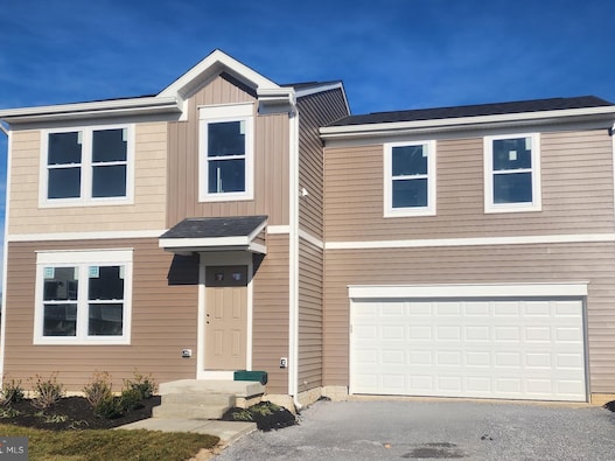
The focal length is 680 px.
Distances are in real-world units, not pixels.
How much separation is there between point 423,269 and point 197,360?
190 inches

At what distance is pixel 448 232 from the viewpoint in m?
13.8

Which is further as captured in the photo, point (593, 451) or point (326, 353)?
point (326, 353)

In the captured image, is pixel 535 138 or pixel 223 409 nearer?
pixel 223 409

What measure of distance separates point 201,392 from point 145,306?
2.56 meters

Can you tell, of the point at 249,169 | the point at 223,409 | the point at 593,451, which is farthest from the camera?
the point at 249,169

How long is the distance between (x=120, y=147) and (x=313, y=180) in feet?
12.8

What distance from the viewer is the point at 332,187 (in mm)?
14702

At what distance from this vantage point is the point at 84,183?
45.3ft

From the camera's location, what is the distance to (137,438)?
891 centimetres

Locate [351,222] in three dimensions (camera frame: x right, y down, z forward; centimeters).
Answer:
(94, -17, 1446)

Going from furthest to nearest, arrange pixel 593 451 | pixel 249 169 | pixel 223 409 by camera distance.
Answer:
pixel 249 169 > pixel 223 409 > pixel 593 451

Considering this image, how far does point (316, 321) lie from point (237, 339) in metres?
1.93

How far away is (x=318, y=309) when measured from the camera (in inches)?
549

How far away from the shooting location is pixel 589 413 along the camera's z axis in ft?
38.2

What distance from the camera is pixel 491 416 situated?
37.3 ft

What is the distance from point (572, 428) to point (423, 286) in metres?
4.43

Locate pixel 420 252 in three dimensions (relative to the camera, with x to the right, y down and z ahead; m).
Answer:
(2.32, 0.45, 13.96)

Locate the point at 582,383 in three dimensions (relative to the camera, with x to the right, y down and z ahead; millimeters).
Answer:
(5212, 2893, 12819)

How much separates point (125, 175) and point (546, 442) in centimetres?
909

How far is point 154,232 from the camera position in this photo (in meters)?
13.3

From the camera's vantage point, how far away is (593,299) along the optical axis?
12.9 meters
